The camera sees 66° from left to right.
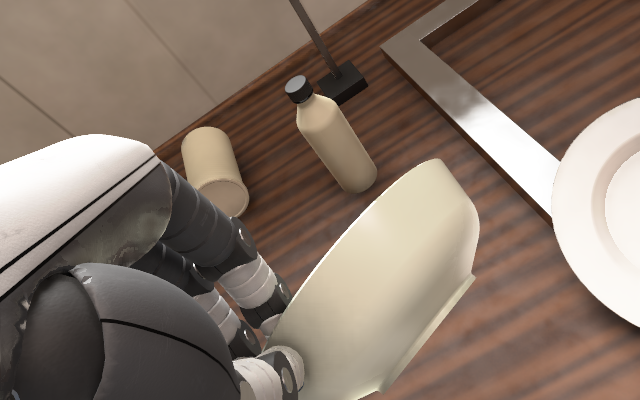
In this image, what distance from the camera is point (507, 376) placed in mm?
540

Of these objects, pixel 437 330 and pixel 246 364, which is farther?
pixel 437 330

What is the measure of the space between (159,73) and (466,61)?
24.30 inches

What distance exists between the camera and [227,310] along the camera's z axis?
23.2cm

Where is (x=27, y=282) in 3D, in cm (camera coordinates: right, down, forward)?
(-5.3, 1.5, 8.9)

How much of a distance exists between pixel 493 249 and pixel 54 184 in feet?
1.966

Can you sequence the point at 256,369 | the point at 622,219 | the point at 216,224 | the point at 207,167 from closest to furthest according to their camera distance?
the point at 256,369
the point at 216,224
the point at 622,219
the point at 207,167

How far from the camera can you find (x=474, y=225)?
25.9 centimetres

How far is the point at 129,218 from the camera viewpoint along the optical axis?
0.130 m

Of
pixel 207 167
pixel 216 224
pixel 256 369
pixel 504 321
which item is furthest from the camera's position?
pixel 207 167

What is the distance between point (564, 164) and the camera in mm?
559

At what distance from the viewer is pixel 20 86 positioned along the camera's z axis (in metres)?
0.954

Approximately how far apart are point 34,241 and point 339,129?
0.622m

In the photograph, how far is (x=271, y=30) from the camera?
41.11 inches

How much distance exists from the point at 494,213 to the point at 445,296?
1.491 feet

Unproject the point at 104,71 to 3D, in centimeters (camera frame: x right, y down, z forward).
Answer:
(-43.5, -25.9, 98.7)

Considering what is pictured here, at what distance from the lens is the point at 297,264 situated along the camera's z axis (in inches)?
30.48

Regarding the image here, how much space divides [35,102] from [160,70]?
25.3 centimetres

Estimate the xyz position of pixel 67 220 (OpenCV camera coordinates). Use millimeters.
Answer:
(-54, 4, 105)

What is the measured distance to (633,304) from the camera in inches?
19.47

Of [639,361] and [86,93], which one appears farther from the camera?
[86,93]

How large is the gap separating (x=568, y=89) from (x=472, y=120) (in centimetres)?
14.5

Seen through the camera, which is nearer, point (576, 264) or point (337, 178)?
point (576, 264)
